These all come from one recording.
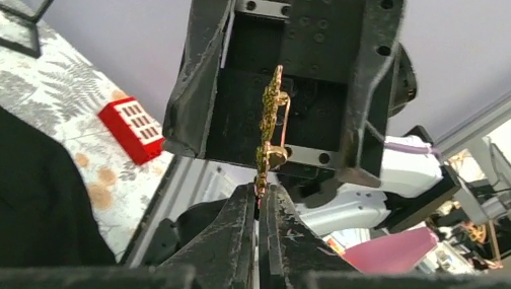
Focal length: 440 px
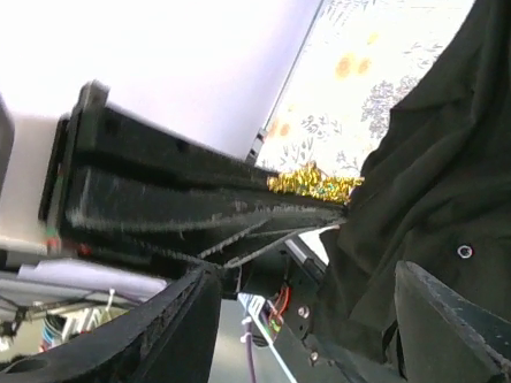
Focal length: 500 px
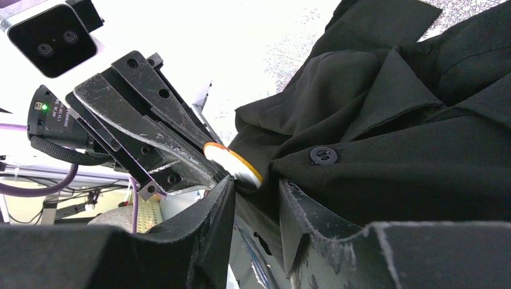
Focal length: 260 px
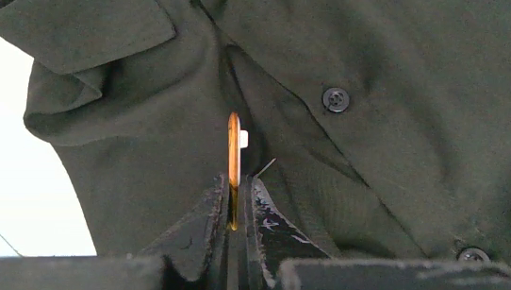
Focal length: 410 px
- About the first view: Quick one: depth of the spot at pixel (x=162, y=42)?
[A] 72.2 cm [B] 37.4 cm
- A
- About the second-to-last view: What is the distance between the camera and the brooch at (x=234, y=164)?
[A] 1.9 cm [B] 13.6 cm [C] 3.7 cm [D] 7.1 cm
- B
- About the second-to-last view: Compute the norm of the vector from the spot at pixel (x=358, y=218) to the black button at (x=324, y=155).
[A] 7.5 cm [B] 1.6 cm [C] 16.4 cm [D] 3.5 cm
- D
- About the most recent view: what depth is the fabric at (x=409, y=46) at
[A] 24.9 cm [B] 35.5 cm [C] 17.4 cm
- C
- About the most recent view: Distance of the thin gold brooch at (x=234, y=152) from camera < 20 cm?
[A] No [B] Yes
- B
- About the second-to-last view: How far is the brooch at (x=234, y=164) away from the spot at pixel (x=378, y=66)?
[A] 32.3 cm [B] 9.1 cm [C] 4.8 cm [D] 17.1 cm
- D
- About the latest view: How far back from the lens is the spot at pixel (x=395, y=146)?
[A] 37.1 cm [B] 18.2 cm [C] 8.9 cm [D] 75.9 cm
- B
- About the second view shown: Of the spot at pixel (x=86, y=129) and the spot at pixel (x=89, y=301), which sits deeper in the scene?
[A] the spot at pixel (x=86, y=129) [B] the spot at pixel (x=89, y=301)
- B
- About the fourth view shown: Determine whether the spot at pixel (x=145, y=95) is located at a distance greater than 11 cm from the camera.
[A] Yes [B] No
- A
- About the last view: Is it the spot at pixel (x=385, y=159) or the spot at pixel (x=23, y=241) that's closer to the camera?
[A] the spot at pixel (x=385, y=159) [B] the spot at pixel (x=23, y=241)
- A
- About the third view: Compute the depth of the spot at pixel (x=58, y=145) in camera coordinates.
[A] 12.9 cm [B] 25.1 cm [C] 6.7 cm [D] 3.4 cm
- B
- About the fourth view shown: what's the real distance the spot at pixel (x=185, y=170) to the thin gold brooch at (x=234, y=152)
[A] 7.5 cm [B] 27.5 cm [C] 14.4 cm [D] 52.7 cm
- A
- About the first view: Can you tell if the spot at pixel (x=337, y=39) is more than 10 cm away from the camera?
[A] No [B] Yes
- B
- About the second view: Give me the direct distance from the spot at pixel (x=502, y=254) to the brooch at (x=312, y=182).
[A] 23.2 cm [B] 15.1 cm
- A
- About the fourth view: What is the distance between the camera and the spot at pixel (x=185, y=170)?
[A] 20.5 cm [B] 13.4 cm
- A
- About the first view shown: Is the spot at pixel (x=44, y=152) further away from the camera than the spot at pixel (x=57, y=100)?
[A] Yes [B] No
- B
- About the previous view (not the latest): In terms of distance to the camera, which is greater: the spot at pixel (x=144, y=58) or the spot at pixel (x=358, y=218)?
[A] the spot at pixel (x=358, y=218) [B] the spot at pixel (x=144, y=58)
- B
